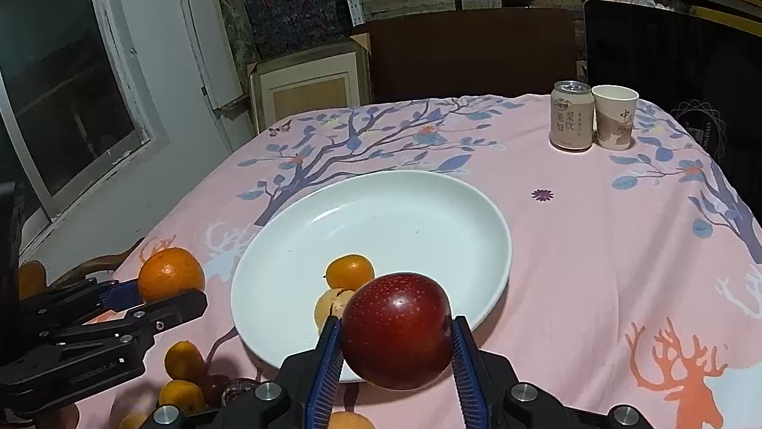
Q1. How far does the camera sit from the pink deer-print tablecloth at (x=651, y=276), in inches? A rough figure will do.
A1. 9

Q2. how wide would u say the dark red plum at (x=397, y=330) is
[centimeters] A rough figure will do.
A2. 3

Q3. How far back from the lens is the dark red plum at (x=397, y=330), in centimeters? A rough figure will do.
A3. 10

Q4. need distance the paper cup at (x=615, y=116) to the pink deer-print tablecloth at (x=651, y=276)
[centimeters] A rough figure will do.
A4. 27

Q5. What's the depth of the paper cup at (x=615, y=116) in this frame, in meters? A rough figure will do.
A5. 0.40

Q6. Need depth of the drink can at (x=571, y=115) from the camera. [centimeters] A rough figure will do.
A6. 41

